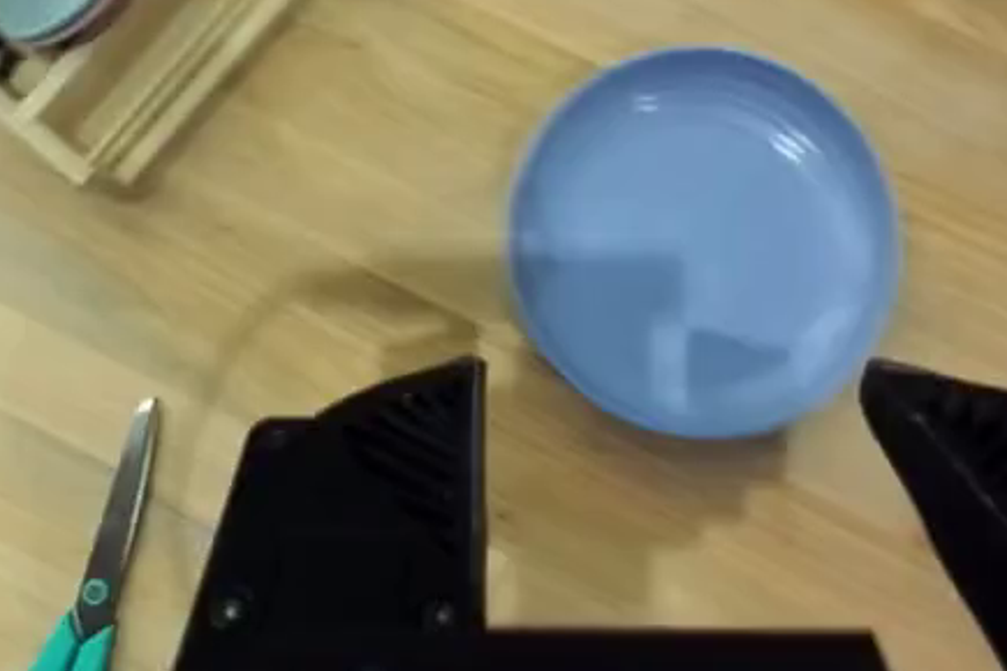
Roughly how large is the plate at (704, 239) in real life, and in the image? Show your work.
Real size: about 18.3 cm
Edge pixels: (703, 49), (703, 438)
Size in pixels = 438 - 49 = 389 px
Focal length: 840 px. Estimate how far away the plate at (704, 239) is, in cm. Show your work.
Depth = focal length * real size / size in pixels = 840 * 18.3 / 389 = 39.5 cm
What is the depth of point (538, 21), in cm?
42.7
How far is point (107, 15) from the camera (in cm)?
37.7
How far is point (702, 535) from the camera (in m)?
0.402
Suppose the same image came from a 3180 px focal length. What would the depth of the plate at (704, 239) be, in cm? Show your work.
Depth = focal length * real size / size in pixels = 3180 * 18.3 / 389 = 149.6 cm
